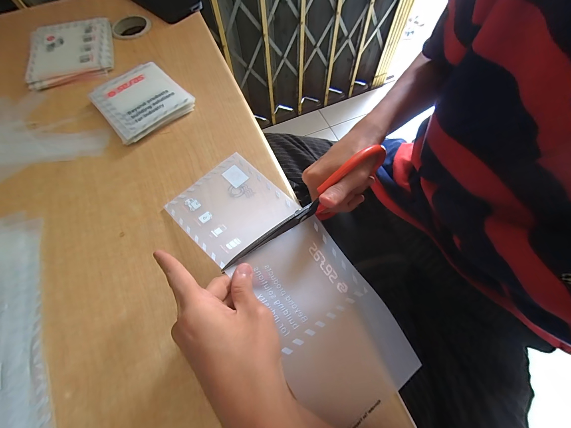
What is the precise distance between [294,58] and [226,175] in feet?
3.26

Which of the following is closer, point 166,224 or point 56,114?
point 166,224

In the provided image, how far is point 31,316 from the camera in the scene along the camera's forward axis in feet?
0.77

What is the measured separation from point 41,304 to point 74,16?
0.53 m

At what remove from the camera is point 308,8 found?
0.93m

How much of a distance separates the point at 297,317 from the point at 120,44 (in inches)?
19.70

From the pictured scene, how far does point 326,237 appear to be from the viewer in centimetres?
26.3

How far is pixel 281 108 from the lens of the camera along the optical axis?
4.548 feet

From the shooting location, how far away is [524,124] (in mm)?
218

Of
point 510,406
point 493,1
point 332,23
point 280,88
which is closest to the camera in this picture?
point 493,1

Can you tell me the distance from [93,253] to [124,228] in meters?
0.04

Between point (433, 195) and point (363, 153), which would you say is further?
point (433, 195)

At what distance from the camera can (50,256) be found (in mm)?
263

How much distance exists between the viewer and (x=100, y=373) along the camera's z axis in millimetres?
220

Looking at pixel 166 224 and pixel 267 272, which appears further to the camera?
pixel 166 224

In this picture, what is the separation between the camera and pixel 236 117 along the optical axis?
0.34 meters

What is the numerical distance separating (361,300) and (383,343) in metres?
0.04

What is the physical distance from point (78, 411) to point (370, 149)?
350 millimetres

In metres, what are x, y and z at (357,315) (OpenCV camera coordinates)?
(0.065, 0.091, 0.223)

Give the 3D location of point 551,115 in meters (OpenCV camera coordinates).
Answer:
(0.184, -0.068, 0.173)

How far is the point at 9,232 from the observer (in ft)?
0.90

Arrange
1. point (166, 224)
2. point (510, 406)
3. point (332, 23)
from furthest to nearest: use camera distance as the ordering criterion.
1. point (332, 23)
2. point (510, 406)
3. point (166, 224)

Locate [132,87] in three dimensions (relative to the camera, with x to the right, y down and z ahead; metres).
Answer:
(-0.213, -0.177, 0.347)
